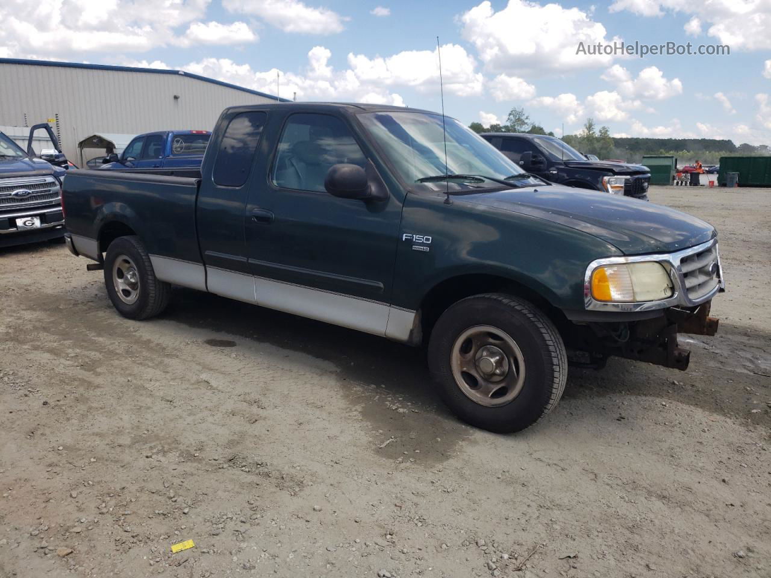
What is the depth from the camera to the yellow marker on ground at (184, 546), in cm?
268.3
